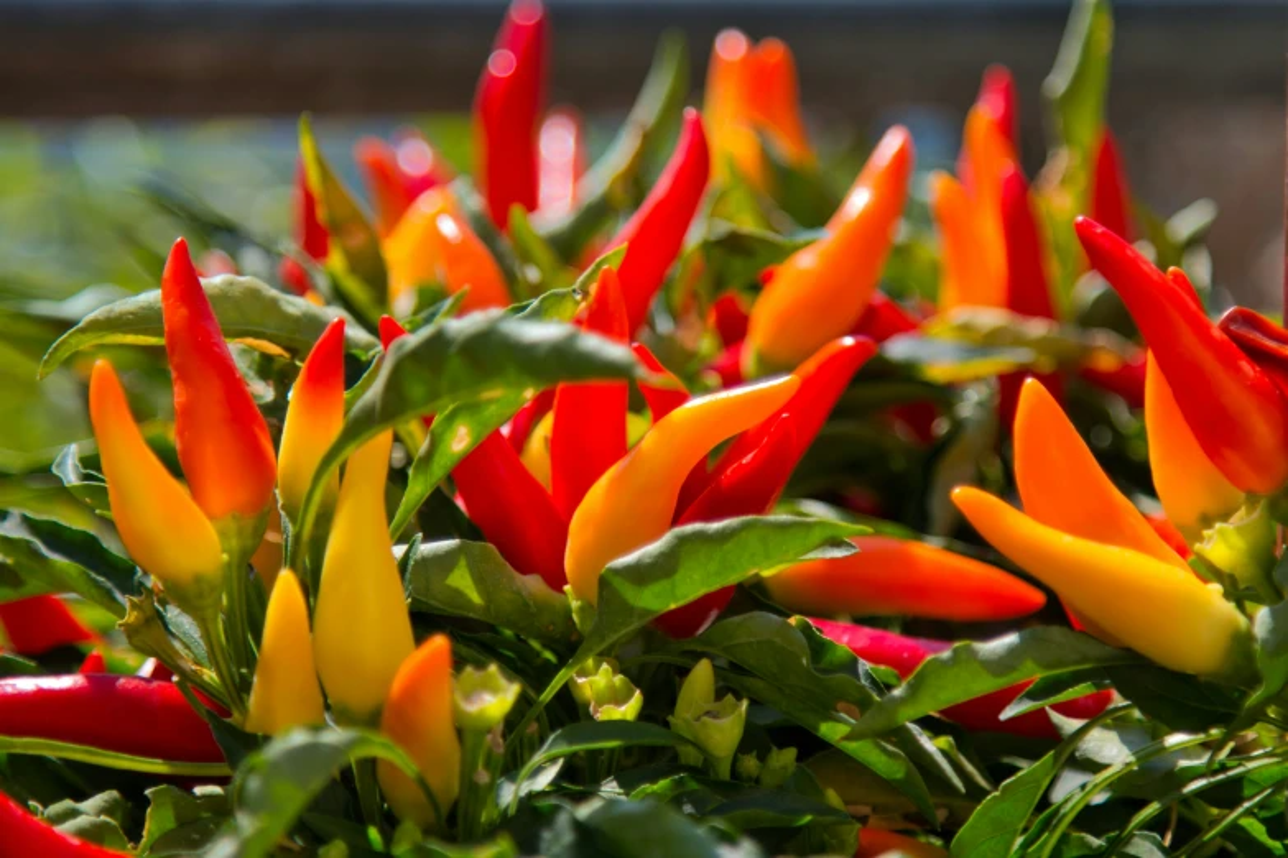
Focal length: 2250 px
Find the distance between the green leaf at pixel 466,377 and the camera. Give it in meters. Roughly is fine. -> 0.27 meters
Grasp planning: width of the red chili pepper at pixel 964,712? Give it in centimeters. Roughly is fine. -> 1 centimeter
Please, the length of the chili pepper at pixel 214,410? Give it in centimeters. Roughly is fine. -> 4 centimeters
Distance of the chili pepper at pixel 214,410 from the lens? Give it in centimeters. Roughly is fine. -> 31 centimeters
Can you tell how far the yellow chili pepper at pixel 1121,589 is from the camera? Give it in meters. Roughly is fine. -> 0.31 meters
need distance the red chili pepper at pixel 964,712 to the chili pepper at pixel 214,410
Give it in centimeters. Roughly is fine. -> 12 centimeters
